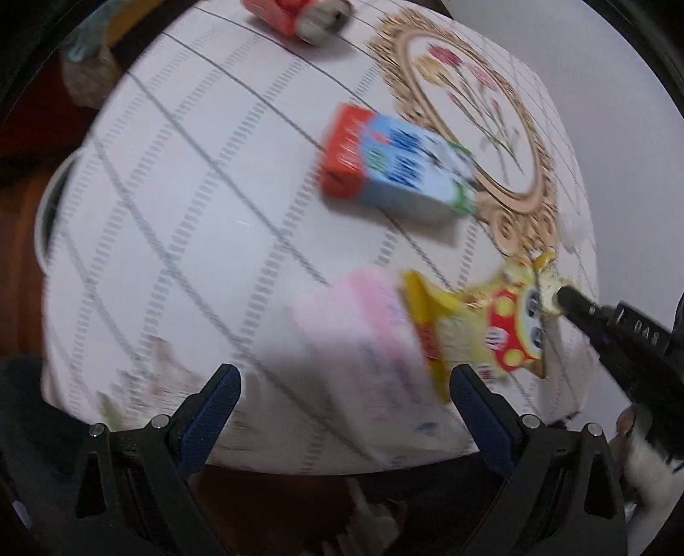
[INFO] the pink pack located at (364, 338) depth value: 5.6 inches
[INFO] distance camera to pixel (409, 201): 5.1 inches
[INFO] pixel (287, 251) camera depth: 5.3 inches
